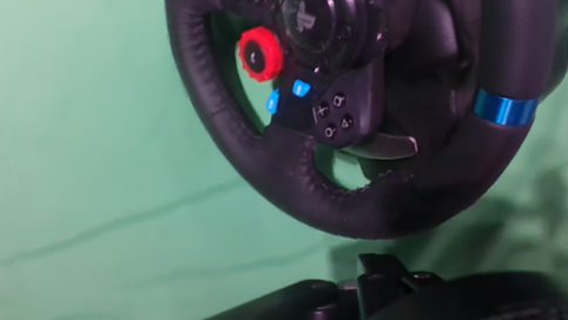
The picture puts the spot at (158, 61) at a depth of nineteen inches.
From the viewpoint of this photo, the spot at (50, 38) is nineteen inches away.
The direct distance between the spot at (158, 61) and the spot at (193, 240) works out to seven inches.
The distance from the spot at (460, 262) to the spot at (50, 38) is seventeen inches.
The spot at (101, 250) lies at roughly twenty inches from the camera.
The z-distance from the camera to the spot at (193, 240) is twenty inches.
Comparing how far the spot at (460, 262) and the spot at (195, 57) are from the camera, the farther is the spot at (460, 262).
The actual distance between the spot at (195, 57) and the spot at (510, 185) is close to twelve inches.
